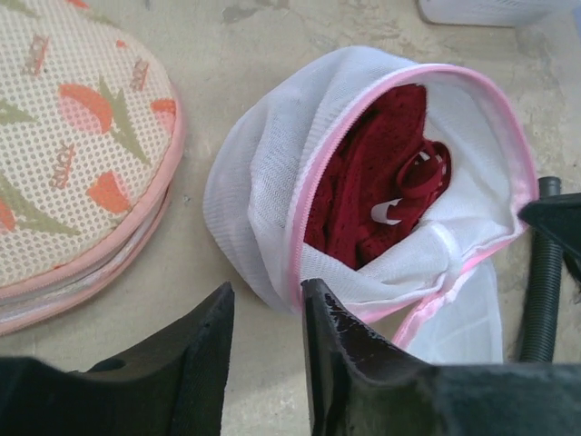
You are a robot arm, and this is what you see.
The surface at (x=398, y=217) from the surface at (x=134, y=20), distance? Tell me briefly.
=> About 209 millimeters.
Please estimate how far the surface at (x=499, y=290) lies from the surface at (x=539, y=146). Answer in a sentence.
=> I'd say 202 millimeters.
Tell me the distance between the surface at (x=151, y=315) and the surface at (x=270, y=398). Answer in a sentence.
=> I get 89 millimeters.
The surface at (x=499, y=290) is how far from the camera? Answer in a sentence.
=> I'd estimate 362 millimeters.
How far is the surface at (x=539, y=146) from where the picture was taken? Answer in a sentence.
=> The depth is 453 millimeters.
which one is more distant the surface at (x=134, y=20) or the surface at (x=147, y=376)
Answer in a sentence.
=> That's the surface at (x=134, y=20).
